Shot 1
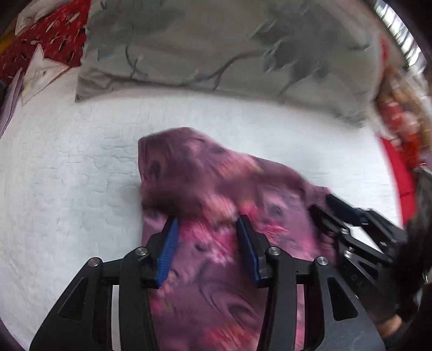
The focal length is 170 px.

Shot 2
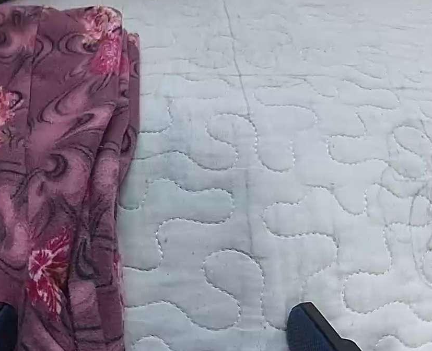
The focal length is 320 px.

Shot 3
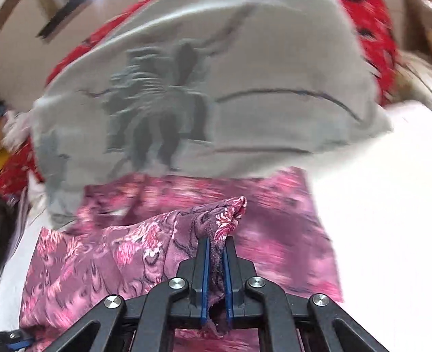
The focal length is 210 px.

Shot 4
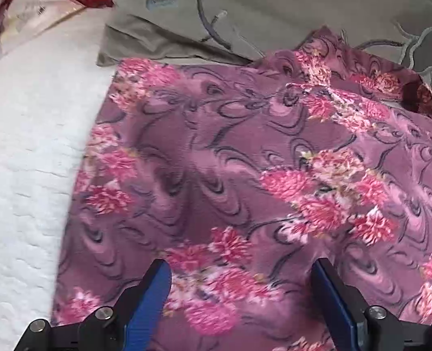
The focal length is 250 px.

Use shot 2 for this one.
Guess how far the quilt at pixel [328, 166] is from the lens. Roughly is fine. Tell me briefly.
Estimated at 6 inches.
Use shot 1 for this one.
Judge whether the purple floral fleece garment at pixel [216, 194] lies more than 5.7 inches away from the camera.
No.
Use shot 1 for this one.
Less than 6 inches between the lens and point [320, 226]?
Yes.
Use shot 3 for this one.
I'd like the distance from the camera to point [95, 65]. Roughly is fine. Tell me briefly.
Looks like 9 inches.
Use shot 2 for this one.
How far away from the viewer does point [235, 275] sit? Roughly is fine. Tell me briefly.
5 inches.
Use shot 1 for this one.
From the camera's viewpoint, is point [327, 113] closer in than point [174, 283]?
No.
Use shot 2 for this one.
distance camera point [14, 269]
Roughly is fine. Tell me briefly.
About 4 inches from the camera.
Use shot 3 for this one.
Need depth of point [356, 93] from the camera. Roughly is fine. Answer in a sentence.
Its depth is about 8 inches.
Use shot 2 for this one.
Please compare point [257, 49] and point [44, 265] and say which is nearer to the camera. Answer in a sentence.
Point [44, 265] is nearer.
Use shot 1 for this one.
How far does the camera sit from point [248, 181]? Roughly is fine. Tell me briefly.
Around 4 inches.
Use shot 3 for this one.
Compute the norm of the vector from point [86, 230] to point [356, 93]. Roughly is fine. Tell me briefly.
Straight line: 16 inches.
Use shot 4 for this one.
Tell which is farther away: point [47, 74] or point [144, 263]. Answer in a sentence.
Point [47, 74] sits farther back.
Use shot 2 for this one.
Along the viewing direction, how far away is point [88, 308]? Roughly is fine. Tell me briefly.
4 inches, roughly.
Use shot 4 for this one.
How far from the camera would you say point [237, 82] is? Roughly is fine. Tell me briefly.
Depth: 6 inches.
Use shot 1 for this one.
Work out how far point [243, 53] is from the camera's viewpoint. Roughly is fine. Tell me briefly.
Approximately 7 inches.
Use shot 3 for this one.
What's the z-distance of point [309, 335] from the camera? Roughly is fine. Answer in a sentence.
I'd estimate 2 inches.
